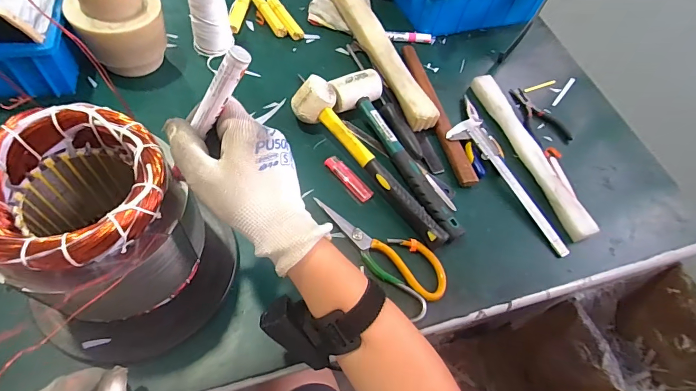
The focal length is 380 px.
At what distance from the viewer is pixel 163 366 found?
37.3 centimetres

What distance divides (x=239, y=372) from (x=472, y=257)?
0.978 ft

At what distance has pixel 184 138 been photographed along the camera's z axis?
270 mm

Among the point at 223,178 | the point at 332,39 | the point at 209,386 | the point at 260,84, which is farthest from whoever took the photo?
the point at 332,39

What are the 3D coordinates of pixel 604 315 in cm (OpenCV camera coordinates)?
(60.0, 28.1, 88.2)

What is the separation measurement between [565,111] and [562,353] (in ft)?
1.823

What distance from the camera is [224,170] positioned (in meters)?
0.264

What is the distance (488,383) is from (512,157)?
83.4 cm

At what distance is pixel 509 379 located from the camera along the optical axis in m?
1.043

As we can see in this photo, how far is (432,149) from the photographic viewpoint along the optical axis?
55.2 cm

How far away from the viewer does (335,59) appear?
0.625 meters

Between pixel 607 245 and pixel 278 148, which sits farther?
pixel 607 245

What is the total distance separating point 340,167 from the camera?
0.508 metres

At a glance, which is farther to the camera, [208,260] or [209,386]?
[208,260]

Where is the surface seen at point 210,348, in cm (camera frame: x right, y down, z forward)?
(-14.2, 15.8, 39.0)

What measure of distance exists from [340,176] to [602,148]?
1.898 ft

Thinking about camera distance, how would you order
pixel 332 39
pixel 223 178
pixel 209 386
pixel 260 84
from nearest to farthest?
pixel 223 178 < pixel 209 386 < pixel 260 84 < pixel 332 39

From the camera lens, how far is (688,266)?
934mm

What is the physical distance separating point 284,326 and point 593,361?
0.758 meters

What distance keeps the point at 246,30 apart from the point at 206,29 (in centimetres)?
8.8

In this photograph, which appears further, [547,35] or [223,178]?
[547,35]

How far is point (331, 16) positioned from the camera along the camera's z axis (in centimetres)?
67.6

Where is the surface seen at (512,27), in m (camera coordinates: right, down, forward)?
(0.328, -0.334, 0.755)
